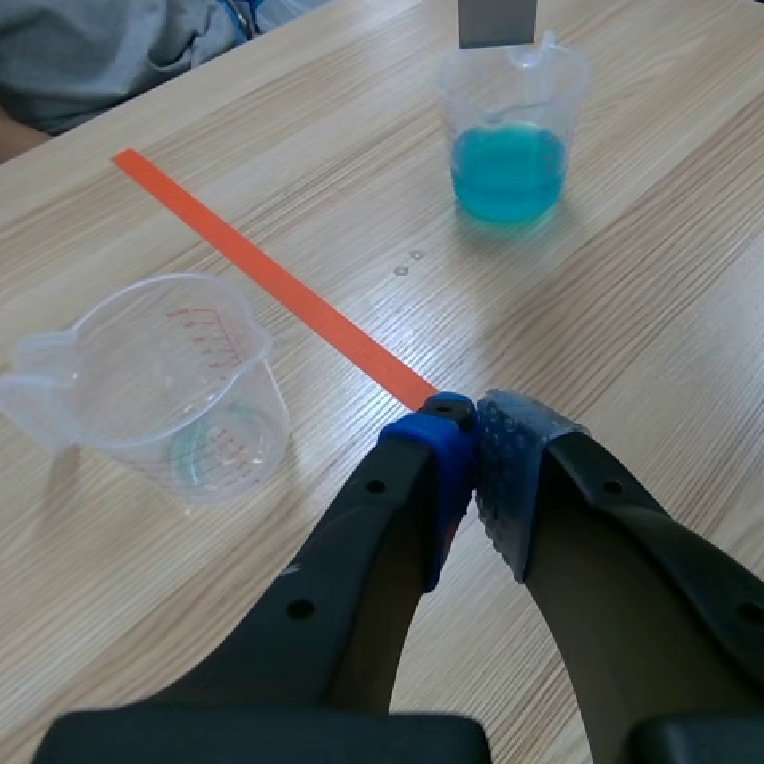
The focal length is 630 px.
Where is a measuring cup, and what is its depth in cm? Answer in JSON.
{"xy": [160, 382], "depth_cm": 33.4}
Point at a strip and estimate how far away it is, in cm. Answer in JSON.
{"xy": [316, 313], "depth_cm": 39.5}
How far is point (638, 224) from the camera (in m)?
0.43
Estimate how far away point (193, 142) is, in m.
0.50
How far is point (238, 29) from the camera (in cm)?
91.8
